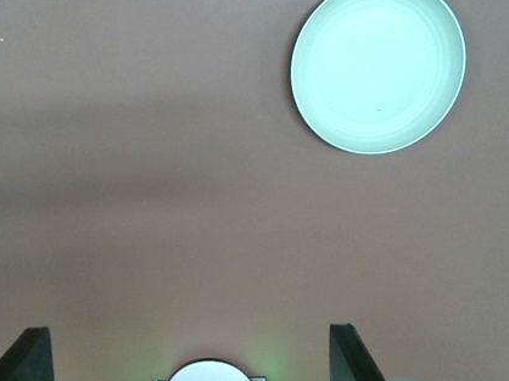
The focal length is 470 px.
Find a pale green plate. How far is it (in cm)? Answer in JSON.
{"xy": [380, 50], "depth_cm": 61.6}
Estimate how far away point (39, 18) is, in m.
0.605
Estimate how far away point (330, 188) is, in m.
0.674
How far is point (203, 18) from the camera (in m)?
0.607
